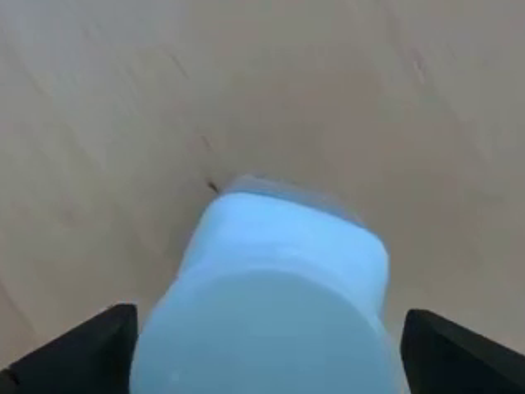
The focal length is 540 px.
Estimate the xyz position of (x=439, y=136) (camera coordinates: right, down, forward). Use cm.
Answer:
(4.8, -1.6, 15.3)

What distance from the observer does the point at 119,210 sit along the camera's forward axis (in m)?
0.16

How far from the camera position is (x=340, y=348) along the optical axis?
7.3cm

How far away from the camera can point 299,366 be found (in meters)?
0.07

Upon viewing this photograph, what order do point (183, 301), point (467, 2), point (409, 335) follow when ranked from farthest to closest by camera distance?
point (467, 2), point (409, 335), point (183, 301)

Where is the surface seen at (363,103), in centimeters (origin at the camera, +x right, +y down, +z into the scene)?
(2.7, -2.5, 15.2)

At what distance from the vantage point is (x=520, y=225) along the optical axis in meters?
0.15

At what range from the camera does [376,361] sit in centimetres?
7.4

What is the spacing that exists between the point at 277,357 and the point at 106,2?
11.8 cm

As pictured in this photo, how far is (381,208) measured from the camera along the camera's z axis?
156mm

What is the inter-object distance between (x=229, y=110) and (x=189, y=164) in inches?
0.76

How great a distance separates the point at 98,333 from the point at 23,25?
0.10 metres

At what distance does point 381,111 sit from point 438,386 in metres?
0.08

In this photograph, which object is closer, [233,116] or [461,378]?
[461,378]

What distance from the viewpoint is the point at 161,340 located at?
7.4cm

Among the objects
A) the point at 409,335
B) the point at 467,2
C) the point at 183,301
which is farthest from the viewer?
the point at 467,2

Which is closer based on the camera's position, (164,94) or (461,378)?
(461,378)

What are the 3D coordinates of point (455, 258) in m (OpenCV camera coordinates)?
(0.055, 0.018, 0.157)

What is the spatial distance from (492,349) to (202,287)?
47 mm

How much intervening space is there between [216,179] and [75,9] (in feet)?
0.20

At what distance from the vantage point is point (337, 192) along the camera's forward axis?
6.13 inches

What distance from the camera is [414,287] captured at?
0.16 meters

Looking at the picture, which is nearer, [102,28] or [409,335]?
[409,335]
